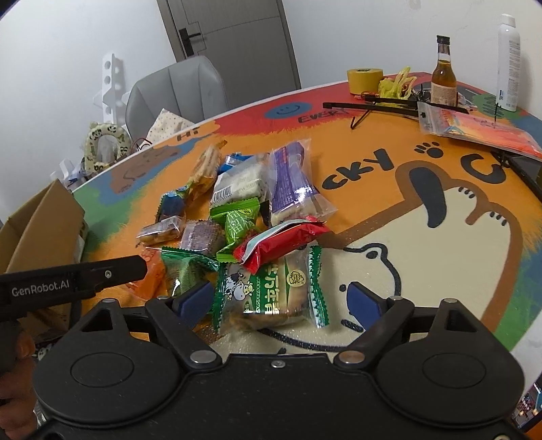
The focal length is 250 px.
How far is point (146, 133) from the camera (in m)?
0.975
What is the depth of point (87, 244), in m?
0.304
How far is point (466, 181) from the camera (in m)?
0.227
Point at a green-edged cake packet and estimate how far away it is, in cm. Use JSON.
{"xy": [271, 291], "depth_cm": 16.5}
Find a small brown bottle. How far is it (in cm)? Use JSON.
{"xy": [443, 73], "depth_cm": 32.2}
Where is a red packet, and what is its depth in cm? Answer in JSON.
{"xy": [281, 242], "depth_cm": 17.8}
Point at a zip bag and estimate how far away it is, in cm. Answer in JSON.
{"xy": [474, 127], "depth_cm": 26.9}
